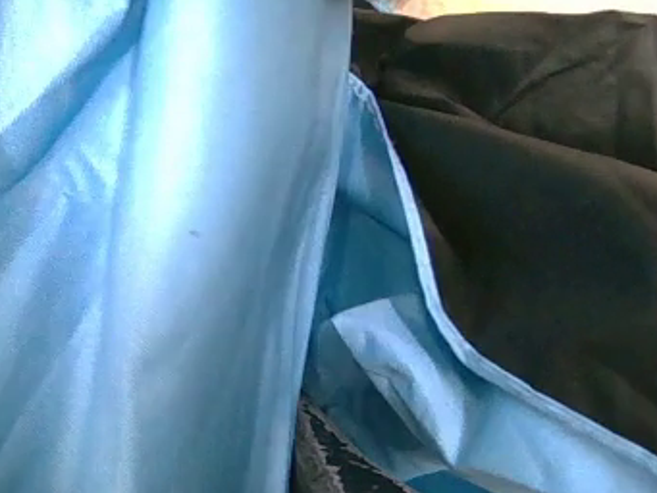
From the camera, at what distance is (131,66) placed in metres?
0.090

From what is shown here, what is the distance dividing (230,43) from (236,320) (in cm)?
2.9

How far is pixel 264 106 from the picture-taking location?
0.289 ft

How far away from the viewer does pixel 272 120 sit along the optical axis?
8.9 centimetres

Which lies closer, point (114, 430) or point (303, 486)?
point (114, 430)

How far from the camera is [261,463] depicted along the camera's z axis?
93 mm

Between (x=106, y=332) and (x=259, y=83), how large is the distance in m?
0.031

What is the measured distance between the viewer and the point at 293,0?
0.090 meters

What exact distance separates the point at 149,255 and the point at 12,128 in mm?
21

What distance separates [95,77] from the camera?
0.089 meters

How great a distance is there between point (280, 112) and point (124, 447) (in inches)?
1.55

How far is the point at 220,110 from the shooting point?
0.279 feet

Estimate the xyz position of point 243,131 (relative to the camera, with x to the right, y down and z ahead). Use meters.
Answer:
(-0.009, -0.012, 0.087)

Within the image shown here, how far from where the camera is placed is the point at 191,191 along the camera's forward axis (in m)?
0.084

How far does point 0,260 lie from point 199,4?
0.035 m

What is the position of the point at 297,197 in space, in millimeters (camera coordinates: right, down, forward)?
(-4, -6, 95)

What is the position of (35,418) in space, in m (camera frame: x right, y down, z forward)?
(-0.032, 0.019, 0.087)

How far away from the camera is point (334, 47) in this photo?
99mm

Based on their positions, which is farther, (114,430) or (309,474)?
(309,474)
